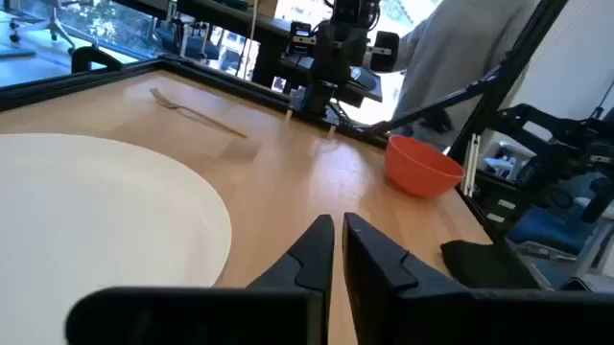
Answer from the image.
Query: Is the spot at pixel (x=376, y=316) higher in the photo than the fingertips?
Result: no
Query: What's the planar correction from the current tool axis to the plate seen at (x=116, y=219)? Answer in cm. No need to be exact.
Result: left 19, down 8
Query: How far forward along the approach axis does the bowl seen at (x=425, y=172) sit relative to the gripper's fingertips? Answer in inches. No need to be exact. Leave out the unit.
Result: 15
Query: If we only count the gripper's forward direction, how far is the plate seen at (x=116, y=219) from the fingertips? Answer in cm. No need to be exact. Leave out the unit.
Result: 16
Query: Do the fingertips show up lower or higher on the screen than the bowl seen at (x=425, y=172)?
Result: lower
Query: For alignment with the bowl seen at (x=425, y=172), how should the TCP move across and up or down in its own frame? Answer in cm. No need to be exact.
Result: right 18, down 12
